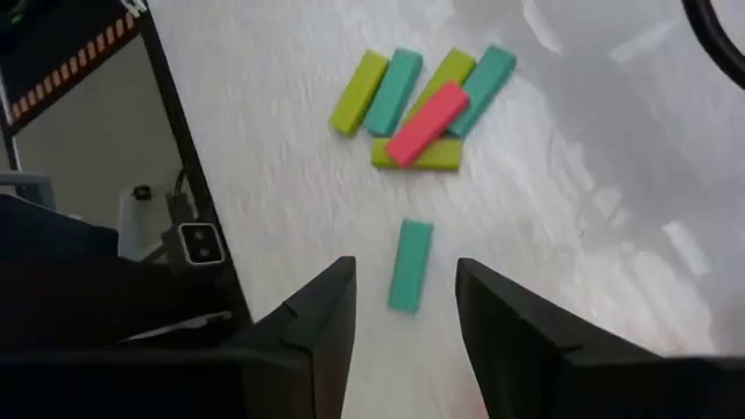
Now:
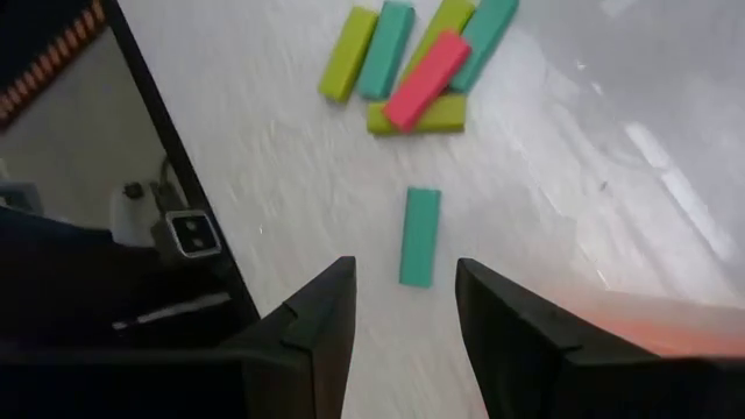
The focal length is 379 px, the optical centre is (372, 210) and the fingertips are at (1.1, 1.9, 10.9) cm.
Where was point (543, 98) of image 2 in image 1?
[541, 145]
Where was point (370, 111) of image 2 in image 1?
[375, 145]
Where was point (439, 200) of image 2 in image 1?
[431, 233]
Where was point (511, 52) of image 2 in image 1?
[509, 104]
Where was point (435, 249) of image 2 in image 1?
[425, 278]
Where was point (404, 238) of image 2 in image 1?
[396, 265]
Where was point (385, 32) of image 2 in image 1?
[394, 77]
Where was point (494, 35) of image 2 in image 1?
[491, 89]
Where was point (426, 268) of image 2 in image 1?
[415, 294]
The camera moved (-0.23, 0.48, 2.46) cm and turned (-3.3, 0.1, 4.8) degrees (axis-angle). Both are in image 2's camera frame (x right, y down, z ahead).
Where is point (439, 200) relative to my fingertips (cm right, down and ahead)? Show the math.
In image 1: (431, 233)
Lens distortion: small
Corrected for the turn = (431, 233) rotated by (3.3, -0.1, -4.8) degrees = (431, 206)
Parallax in x = 431 - 439 = -8 px, too small to triangulate
Depth ≈ 29.4 cm
Right of the camera = (x - centre x) × depth / focal length = (439 - 372) × 29.4 / 379 = 5.2 cm
Down from the camera = (y - centre y) × depth / focal length = (200 - 210) × 29.4 / 379 = -0.8 cm
Offset = (right, down, depth) - fingertips = (5.2, -0.8, 29.4) - (1.1, 1.9, 10.9) = (4.1, -2.7, 18.5) cm
Between the fingers? no
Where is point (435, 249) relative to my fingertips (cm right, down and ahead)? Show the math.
In image 1: (425, 278)
Lens distortion: small
Corrected for the turn = (425, 278) rotated by (3.3, -0.1, -4.8) degrees = (428, 251)
Parallax in x = 428 - 435 = -7 px, too small to triangulate
Depth ≈ 30.6 cm
Right of the camera = (x - centre x) × depth / focal length = (435 - 372) × 30.6 / 379 = 5.1 cm
Down from the camera = (y - centre y) × depth / focal length = (249 - 210) × 30.6 / 379 = 3.1 cm
Offset = (right, down, depth) - fingertips = (5.1, 3.1, 30.6) - (1.1, 1.9, 10.9) = (4.0, 1.2, 19.7) cm
Between the fingers? no
